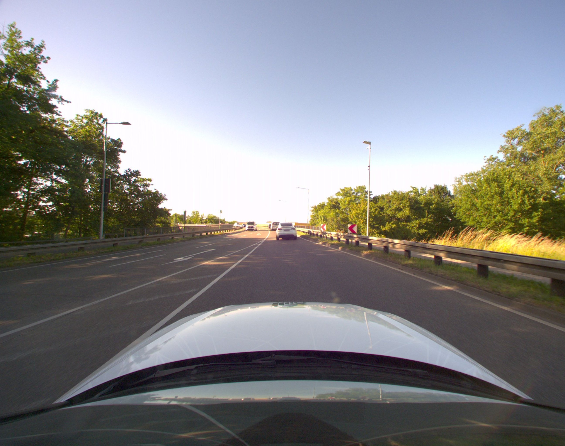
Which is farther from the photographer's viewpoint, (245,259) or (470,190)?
(470,190)

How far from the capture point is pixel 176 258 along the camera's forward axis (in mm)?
9786

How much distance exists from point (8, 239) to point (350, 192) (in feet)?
136

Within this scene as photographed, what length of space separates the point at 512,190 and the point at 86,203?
1969 inches

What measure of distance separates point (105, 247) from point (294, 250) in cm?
1092

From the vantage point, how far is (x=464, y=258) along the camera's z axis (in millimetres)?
5246

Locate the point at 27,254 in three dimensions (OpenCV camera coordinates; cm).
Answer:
(-1077, 133, 881)

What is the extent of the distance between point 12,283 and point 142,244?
912 cm

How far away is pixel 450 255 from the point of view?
5.61m

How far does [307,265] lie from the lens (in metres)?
7.67

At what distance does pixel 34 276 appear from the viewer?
262 inches

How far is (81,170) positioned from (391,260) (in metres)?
15.8

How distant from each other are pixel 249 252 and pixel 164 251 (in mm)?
5417

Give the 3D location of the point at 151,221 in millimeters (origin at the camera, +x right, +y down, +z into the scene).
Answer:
(-13043, 5, 20403)

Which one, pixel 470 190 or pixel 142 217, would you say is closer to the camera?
pixel 142 217

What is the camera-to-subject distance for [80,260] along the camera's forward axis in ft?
32.6

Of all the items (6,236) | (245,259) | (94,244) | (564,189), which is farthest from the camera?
(564,189)

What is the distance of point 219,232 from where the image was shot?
3531 centimetres

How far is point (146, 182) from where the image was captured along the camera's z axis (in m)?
21.7

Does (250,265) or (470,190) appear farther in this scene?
(470,190)

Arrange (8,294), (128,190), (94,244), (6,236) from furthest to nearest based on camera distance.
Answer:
(128,190) > (6,236) > (94,244) > (8,294)

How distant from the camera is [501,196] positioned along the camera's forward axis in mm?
31222

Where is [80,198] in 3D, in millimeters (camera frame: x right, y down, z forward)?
(-11573, -1284, 11905)
